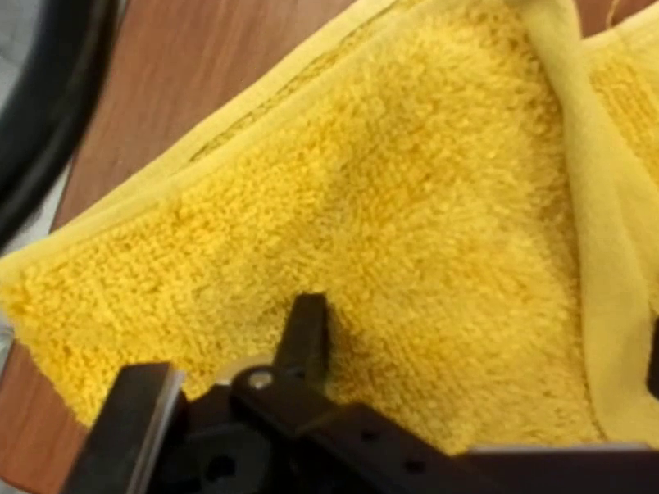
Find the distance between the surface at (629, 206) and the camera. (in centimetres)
14.4 centimetres
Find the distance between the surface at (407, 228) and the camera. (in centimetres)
15.1 centimetres
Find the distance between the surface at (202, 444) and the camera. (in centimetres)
11.1 centimetres
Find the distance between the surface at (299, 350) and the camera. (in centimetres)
12.8 centimetres
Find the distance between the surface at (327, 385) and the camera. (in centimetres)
15.8 centimetres
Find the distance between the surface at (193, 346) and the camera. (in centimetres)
16.4 centimetres
